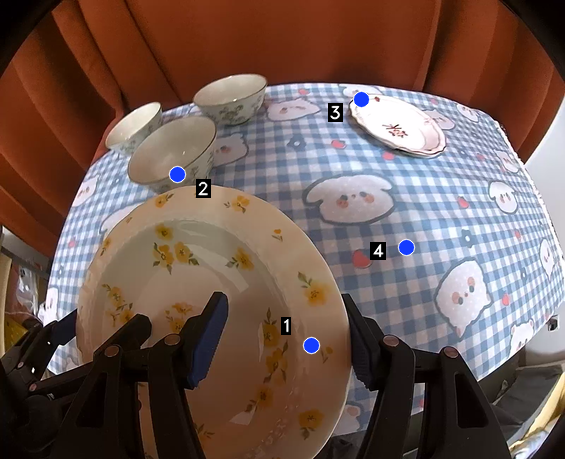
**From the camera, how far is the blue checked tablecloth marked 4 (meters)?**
Approximately 0.221 m.

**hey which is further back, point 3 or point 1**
Probably point 3.

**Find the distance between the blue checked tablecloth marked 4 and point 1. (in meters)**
0.192 m

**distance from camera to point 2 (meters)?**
That's 0.200 m.

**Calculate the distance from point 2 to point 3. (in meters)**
It's about 0.332 m.

